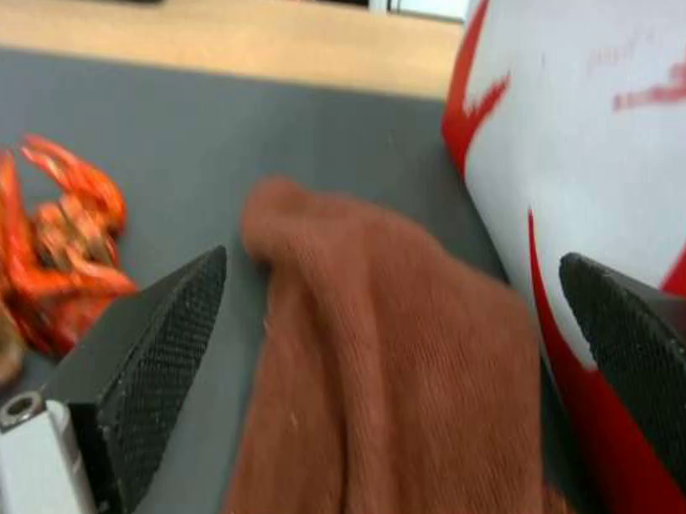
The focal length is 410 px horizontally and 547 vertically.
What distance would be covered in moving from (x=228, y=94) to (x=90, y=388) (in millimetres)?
327

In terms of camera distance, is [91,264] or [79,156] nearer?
[91,264]

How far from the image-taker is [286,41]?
475 millimetres

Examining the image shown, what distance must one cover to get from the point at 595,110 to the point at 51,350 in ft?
0.711

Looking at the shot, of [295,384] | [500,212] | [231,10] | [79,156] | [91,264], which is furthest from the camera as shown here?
[231,10]

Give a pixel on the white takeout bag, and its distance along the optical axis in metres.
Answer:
[623, 134], 0.131 metres

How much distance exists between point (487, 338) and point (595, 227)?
0.062 meters

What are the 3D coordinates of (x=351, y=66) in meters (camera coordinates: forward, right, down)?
(0.445, 0.009, -0.158)

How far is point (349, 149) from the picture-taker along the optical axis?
0.321m

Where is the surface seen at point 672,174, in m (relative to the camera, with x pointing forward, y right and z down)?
(0.116, 0.097, -0.018)

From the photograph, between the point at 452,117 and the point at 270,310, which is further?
the point at 452,117

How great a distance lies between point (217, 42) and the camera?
45.0 centimetres

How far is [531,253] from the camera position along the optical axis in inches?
7.29

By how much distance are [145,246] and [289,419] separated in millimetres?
140

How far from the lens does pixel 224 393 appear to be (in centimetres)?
17.4

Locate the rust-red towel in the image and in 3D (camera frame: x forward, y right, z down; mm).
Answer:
(389, 378), at (117, 14, 26)

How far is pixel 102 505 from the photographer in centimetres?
7.4

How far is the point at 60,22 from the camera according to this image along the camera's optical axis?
436 mm

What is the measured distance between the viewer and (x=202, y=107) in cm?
34.3
